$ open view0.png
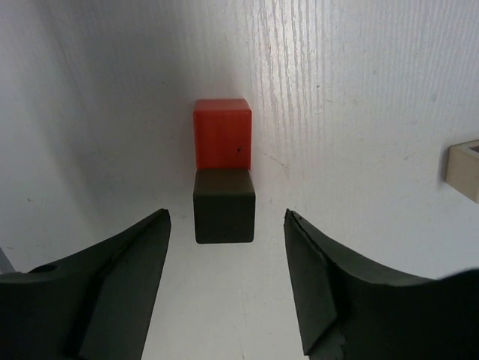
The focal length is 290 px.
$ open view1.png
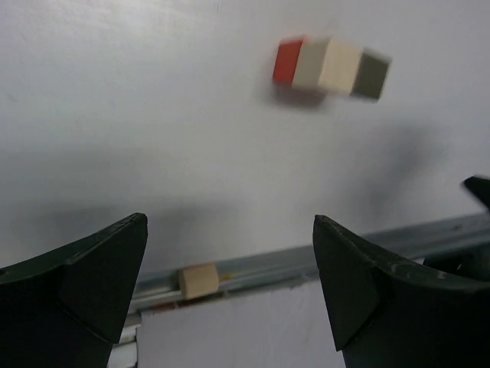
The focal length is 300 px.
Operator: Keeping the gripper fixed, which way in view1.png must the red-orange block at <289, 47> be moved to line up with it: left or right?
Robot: left
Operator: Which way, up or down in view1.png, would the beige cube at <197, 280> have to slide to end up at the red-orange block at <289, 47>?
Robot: up
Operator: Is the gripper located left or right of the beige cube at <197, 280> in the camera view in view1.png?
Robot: right
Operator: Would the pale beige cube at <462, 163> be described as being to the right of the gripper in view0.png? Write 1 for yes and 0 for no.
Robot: 1
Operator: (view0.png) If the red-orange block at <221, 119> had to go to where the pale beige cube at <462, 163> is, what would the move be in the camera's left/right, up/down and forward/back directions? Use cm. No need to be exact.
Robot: right: 15, then down: 2, then forward: 4
